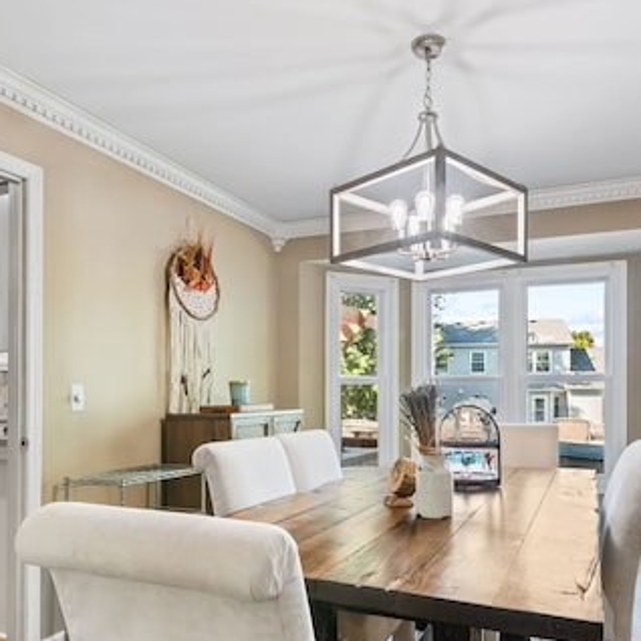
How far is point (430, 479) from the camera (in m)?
1.845
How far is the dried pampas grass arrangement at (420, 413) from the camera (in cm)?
182.6
